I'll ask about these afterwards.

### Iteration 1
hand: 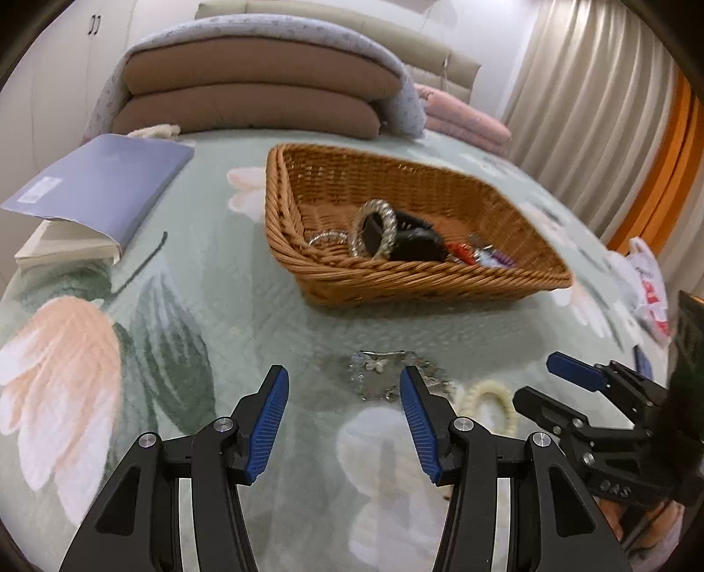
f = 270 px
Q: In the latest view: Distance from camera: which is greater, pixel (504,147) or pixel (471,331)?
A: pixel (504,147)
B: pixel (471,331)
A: A

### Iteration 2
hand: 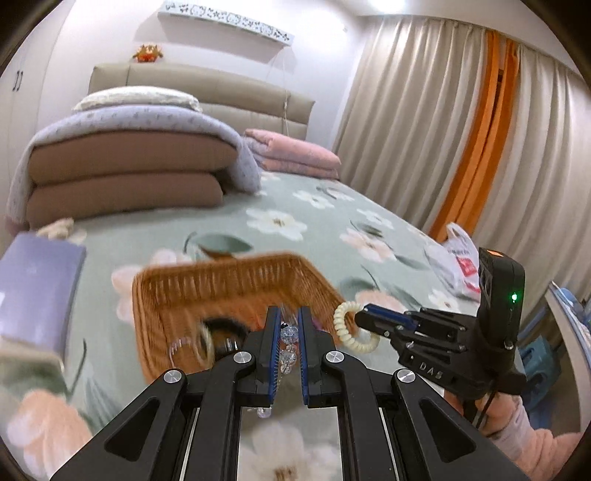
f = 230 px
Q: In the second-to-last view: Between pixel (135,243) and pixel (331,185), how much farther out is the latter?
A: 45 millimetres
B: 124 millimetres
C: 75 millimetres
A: C
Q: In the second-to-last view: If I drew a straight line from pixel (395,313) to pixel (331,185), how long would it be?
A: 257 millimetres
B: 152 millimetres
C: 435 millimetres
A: B
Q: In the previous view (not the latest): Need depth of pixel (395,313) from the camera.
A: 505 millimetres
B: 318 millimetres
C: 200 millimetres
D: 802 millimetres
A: C
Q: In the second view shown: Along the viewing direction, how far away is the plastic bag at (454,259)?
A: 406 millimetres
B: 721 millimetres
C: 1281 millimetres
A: B
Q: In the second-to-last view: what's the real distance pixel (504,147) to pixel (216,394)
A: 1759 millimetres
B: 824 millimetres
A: A
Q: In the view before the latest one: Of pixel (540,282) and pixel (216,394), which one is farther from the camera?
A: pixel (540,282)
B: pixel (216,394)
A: A
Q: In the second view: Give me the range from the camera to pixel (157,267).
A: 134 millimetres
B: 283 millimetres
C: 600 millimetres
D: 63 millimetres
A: B
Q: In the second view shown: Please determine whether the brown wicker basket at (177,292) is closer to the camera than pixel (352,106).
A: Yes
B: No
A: A
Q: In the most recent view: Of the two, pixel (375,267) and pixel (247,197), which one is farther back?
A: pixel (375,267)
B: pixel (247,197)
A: B
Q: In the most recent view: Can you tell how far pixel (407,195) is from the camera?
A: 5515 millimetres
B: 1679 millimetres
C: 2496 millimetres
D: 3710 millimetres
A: B
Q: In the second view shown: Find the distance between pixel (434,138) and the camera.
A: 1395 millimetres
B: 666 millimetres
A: A
